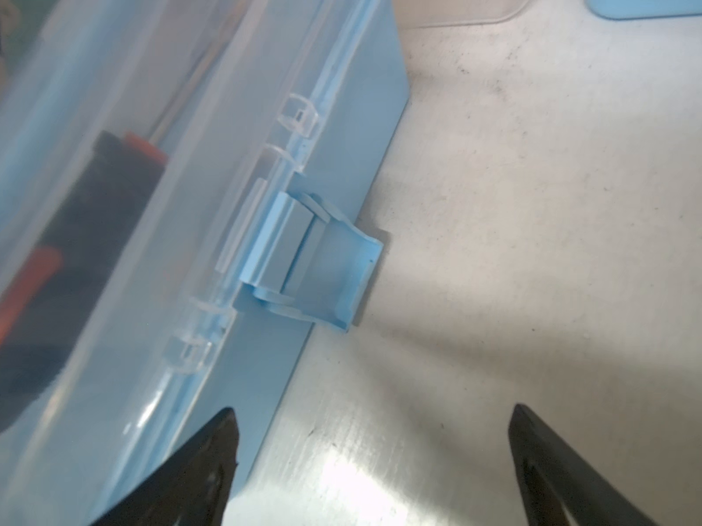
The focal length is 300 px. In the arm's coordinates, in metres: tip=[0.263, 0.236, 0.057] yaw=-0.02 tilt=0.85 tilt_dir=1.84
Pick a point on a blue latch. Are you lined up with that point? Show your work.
Blue latch: at (311, 264)
Where the gripper would land if it went straight down: (395, 410)
Offset right in the picture ~ -0.025 m
Offset up in the picture ~ 0.057 m
Picture right, in the arm's axes = (cos(yaw), sin(yaw)) = (cos(-0.02), sin(-0.02)) = (1.000, -0.020)
Picture up, in the arm's axes = (-sin(yaw), cos(yaw)) = (0.020, 1.000)
Move = offset right * picture right + offset up * picture up = -0.025 * (1.000, -0.020) + 0.057 * (0.020, 1.000) = (-0.024, 0.058) m
New position = tip + move = (0.263, 0.236) + (-0.024, 0.058) = (0.239, 0.294) m
Distance to move = sqrt((-0.024)**2 + 0.058**2) = 0.063 m
Lined up (within 0.02 m)? 0.063 >= 0.02, so no
